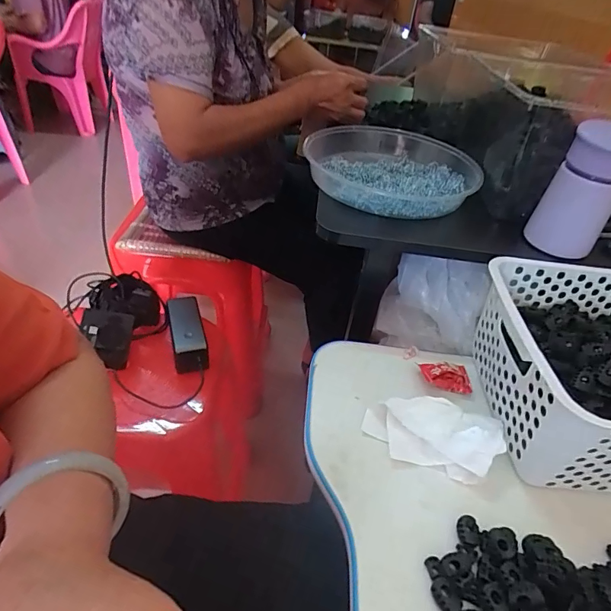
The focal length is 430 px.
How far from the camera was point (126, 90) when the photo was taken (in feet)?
2.620

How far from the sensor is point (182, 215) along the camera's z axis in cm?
84.5

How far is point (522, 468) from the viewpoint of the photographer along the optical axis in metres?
0.373

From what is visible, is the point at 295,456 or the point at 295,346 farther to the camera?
the point at 295,346

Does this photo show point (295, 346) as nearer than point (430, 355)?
No

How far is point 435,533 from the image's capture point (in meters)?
0.328

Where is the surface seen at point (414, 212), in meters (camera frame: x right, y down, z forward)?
(0.134, -0.114, 0.529)

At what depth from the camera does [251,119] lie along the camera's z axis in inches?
28.44

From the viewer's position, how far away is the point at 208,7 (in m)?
0.709

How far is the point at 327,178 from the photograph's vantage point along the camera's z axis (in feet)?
1.914

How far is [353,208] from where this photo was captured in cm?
54.5

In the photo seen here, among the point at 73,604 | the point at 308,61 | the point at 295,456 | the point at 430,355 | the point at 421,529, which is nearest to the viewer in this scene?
the point at 73,604

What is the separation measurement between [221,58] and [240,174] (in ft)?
0.659

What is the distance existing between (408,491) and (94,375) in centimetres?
26.8

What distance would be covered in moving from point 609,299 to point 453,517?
0.310 m

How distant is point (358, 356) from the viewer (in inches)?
19.07

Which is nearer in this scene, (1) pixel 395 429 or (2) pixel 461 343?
(1) pixel 395 429

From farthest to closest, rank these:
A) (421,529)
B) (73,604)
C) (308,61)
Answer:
(308,61), (421,529), (73,604)

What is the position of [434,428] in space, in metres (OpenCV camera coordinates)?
(0.118, 0.112, 0.393)

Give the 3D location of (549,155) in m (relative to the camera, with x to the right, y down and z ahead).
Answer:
(0.322, -0.198, 0.566)

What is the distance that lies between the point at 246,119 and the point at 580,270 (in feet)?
1.775

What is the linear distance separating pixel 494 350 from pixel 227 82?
2.164 feet

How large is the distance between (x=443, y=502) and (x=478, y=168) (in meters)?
0.449
